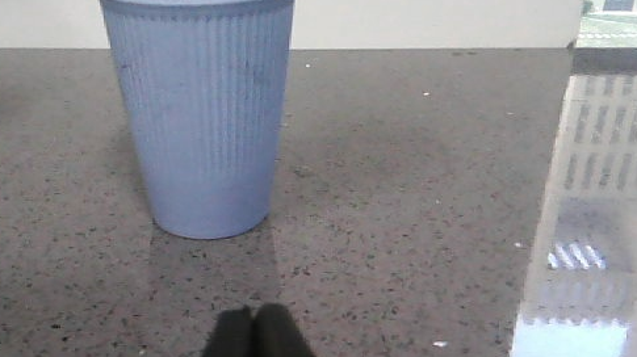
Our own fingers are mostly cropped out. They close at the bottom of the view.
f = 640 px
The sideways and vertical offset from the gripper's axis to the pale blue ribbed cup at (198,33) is 2 centimeters to the left and 4 centimeters up.
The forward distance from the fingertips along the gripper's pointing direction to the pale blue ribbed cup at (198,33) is 14 centimeters.
